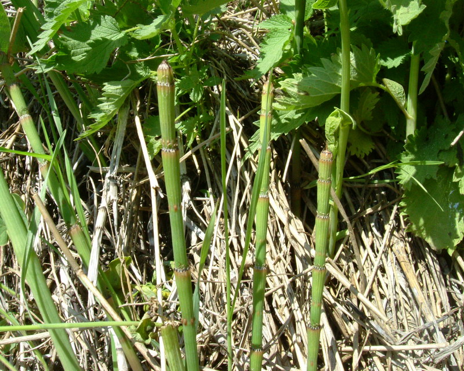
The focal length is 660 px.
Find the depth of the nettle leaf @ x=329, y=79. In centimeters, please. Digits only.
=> 48.6
